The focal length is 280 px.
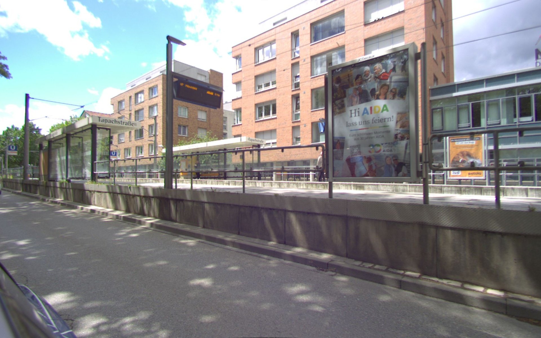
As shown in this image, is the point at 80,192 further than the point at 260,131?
No

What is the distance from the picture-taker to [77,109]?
77.6 feet

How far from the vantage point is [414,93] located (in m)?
3.76

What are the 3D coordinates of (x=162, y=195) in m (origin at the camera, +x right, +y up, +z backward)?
(-2.89, -0.75, -7.81)

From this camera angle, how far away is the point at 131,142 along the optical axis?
4593 centimetres

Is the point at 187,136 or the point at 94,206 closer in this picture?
the point at 94,206

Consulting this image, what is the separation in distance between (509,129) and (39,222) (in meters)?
11.4

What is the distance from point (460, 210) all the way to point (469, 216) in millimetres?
106

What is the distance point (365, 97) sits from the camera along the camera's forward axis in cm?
424

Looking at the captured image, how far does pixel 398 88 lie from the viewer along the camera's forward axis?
3.94 m

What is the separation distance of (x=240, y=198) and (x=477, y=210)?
388 centimetres

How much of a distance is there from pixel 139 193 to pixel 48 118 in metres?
19.6

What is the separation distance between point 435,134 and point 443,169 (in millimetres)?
452

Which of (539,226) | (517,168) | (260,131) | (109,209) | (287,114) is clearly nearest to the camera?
(539,226)

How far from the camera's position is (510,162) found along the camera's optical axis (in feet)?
10.4

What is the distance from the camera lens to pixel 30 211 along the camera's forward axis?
1129 centimetres

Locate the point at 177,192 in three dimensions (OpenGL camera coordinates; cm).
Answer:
(-232, -63, -736)

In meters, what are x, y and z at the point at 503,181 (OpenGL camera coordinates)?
(2.71, -0.15, -3.21)

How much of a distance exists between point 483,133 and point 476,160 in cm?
32

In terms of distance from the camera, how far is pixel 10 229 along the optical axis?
758 centimetres

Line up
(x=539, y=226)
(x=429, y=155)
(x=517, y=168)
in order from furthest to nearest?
(x=429, y=155) → (x=517, y=168) → (x=539, y=226)

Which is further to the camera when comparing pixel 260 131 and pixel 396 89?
pixel 260 131

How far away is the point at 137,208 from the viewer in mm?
8762
